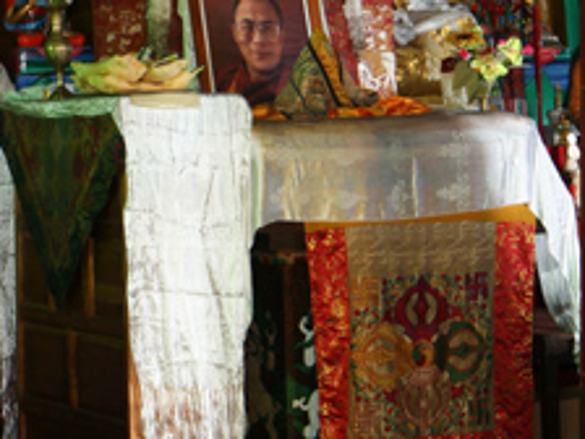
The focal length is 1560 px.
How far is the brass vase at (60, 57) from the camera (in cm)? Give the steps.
Edge pixels: (54, 6), (61, 97)
Real span ≈ 34.0 cm
Span in the image = √((61 − 54)² + (97 − 6)²) = 91 px
Distance from the camera = focal length × real span ÷ span in the image = 1560 × 34.0 ÷ 91 = 582.9 cm
